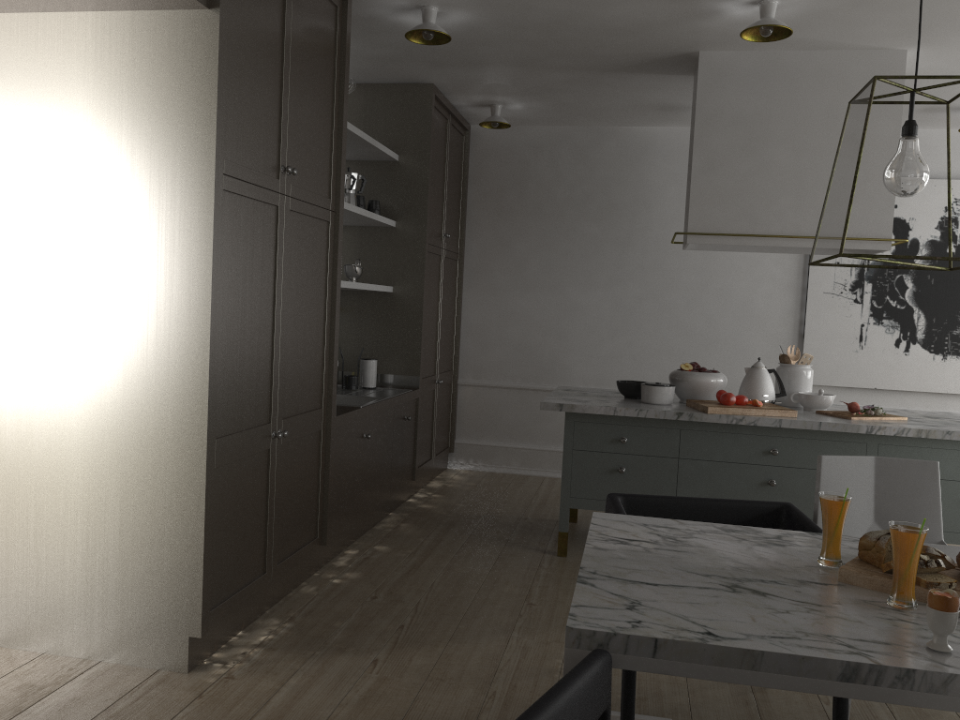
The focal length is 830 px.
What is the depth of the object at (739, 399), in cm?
373.0
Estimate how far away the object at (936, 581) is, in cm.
170.0
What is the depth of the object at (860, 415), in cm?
378.9
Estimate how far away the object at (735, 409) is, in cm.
374.7
